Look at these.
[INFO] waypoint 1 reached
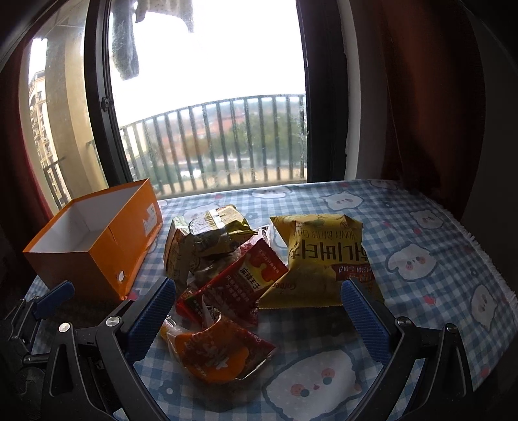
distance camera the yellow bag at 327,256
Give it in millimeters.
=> approximately 221 mm
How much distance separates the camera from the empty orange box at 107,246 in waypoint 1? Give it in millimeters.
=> approximately 223 mm
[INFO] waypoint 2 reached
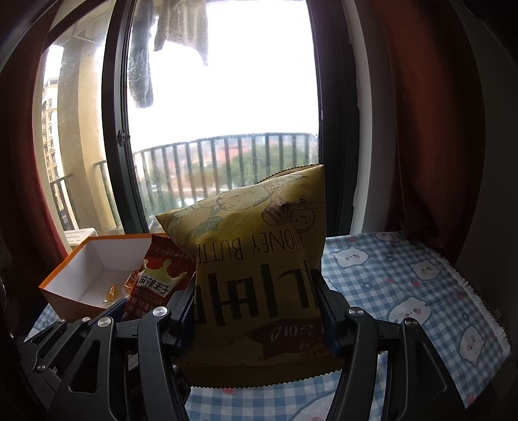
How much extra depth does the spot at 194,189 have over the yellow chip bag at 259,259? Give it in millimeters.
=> approximately 630 mm
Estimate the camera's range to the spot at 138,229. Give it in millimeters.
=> approximately 703 mm
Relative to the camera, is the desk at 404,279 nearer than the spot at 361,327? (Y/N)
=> N
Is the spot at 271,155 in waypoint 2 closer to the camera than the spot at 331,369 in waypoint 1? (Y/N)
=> N
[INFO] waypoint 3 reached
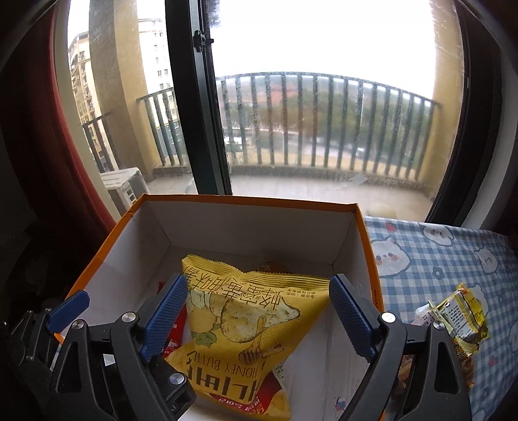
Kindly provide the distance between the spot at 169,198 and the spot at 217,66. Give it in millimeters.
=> approximately 384 mm
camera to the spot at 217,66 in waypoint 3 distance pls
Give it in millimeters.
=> approximately 380 mm
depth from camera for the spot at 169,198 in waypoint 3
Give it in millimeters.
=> approximately 255 mm
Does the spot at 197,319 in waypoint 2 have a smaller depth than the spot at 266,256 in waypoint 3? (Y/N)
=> Y
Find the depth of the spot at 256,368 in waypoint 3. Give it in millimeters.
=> approximately 120 mm
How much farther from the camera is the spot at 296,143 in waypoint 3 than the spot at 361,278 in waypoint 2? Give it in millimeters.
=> 103 mm
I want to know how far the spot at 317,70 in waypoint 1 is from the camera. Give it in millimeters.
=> approximately 474 mm
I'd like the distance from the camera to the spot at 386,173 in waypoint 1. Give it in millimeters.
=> approximately 543 mm
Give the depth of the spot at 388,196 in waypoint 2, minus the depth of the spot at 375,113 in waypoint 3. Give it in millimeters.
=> 169 mm
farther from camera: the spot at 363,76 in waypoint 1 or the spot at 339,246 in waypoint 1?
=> the spot at 363,76 in waypoint 1
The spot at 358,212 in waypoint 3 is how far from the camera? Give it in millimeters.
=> approximately 197 mm
